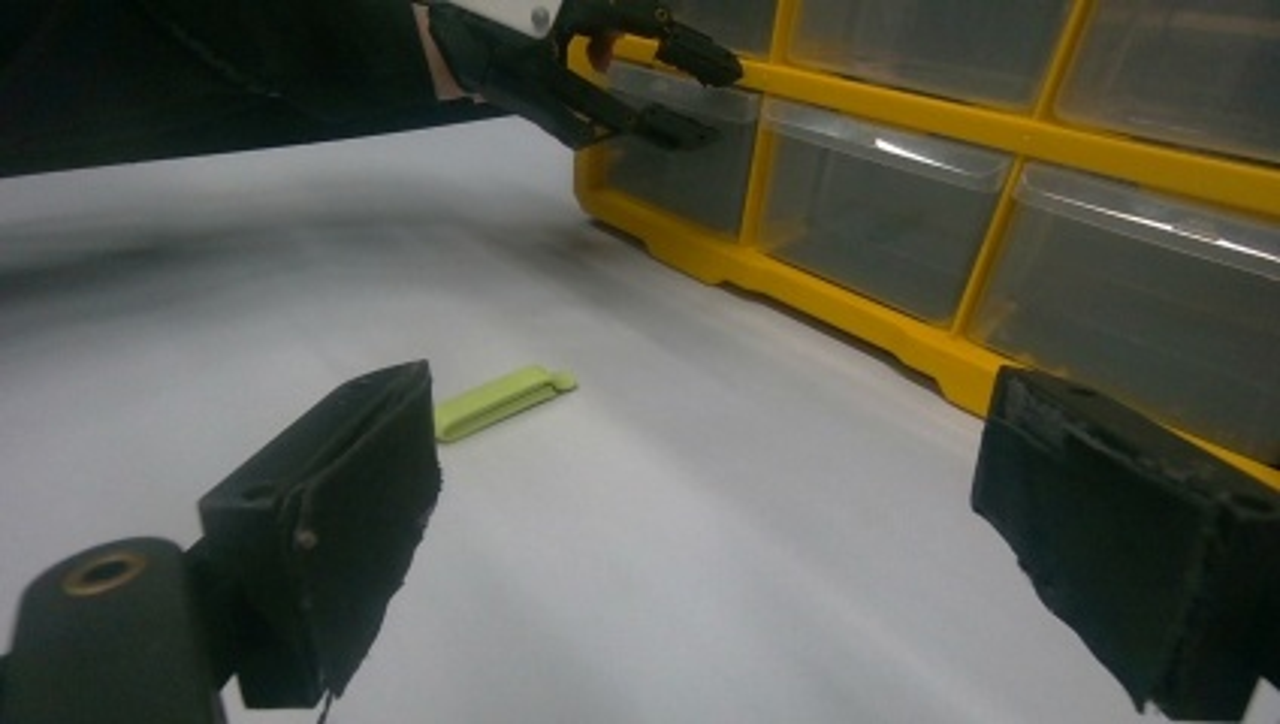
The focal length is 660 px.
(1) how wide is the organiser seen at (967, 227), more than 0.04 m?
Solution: Yes.
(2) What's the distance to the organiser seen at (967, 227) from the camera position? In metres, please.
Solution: 0.274
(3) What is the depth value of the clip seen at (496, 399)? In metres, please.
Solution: 0.261
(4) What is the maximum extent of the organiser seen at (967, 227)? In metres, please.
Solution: 0.107
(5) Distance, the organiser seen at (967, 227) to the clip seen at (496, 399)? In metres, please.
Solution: 0.207
